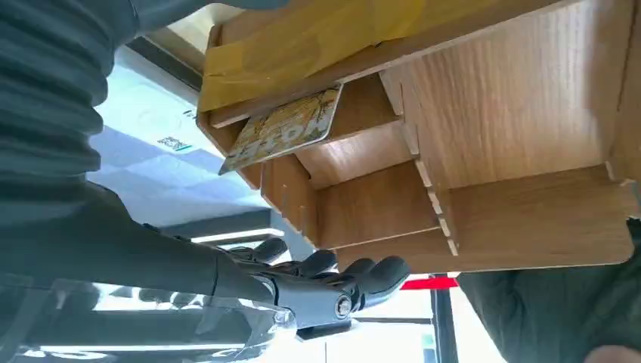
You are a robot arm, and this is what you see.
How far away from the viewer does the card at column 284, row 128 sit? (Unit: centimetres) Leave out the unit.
13.3
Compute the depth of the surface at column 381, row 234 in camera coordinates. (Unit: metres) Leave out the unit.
0.224
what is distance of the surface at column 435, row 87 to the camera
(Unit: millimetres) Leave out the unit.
180
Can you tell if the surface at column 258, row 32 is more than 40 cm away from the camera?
no
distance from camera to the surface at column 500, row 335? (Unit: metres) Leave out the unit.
0.757
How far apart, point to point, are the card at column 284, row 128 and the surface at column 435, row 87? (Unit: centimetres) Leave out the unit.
9.7
